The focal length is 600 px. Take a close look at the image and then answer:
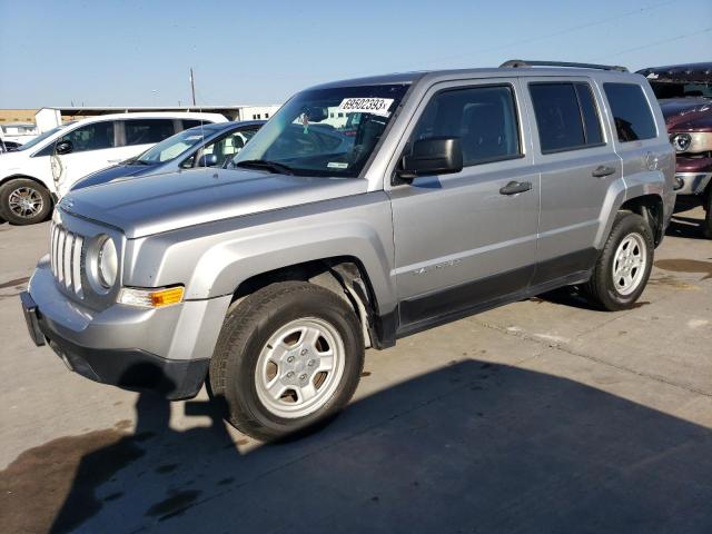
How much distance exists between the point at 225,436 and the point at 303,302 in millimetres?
882

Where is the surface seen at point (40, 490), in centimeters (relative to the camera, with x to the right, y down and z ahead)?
(-148, 105, 284)

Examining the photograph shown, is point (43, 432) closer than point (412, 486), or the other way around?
point (412, 486)

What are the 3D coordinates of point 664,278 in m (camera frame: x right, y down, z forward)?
(3.01, 0.11, 5.90)

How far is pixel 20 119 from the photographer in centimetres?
6294

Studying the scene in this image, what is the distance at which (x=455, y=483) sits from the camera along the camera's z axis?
273cm

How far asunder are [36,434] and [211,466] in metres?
1.14

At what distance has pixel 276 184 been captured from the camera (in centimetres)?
328

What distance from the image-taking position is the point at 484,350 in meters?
4.22

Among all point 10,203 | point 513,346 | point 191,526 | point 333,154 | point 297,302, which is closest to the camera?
point 191,526

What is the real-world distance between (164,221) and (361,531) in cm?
160

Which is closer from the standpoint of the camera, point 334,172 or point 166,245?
point 166,245

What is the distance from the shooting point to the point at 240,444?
10.4 ft

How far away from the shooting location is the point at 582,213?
14.3 feet

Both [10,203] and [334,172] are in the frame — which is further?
[10,203]

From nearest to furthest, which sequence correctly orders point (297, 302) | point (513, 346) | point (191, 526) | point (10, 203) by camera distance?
point (191, 526), point (297, 302), point (513, 346), point (10, 203)

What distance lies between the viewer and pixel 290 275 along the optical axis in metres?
3.27

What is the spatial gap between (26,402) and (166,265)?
1.82 m

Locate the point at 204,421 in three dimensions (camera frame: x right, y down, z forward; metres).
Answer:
(-0.86, 0.87, 3.42)

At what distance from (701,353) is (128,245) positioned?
3660 mm

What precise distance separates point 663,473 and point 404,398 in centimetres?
139

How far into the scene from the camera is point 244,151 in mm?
4230

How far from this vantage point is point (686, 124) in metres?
7.43
